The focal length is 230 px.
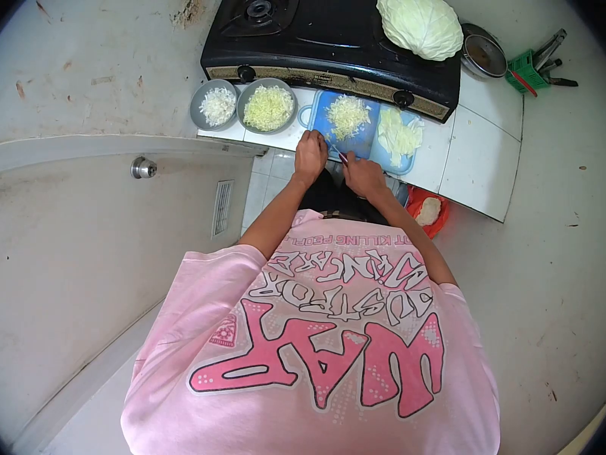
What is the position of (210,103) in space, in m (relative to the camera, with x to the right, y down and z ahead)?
(-0.271, -0.370, 0.583)

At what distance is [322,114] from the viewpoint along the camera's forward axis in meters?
0.586

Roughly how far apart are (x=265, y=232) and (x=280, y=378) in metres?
0.278

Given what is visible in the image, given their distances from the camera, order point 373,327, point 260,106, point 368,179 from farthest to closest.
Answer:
point 260,106 → point 368,179 → point 373,327

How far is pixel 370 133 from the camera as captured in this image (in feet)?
1.911

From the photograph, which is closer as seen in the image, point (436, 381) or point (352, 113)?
point (436, 381)

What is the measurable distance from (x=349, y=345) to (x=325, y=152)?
45.8 centimetres

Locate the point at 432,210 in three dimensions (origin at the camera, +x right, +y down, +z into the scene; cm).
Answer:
(66.0, -9.3, 105.3)

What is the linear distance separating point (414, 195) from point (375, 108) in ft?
2.050

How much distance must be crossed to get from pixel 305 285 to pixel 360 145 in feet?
1.450

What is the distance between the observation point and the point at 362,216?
1.559 ft

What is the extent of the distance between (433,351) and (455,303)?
0.117 meters

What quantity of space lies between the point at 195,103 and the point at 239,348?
70.4cm

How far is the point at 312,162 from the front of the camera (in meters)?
0.533

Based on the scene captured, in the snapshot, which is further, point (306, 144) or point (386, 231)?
point (306, 144)

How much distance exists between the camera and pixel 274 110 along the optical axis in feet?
1.859

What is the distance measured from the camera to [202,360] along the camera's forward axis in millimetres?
174

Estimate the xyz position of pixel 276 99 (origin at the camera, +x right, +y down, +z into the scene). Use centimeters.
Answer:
(-6.8, -34.6, 56.0)

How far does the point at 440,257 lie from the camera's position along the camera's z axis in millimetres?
375

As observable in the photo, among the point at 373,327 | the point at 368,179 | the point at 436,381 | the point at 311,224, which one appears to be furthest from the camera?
the point at 368,179

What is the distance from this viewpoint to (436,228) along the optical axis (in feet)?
3.355

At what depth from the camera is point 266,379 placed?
0.546 ft

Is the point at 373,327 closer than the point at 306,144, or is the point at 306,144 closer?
the point at 373,327
